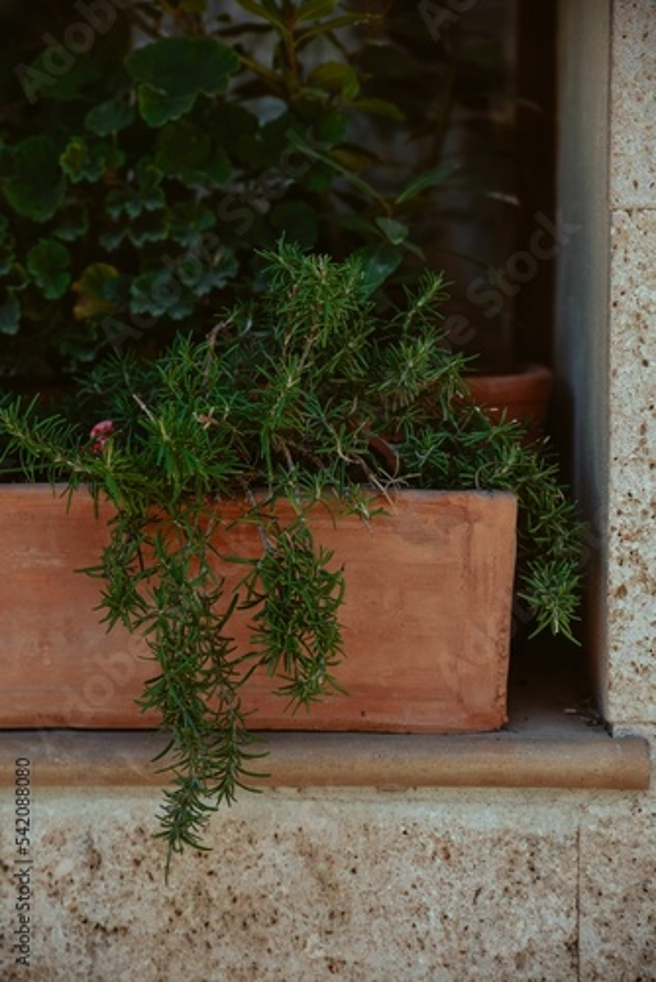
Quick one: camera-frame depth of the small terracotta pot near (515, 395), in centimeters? about 175.5 cm
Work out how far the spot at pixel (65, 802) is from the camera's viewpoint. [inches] about 62.3 in
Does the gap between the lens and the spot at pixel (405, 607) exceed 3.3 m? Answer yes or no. no
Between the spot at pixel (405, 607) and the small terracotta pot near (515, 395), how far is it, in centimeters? about 28.8 cm
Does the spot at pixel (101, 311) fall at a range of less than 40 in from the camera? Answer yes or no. no
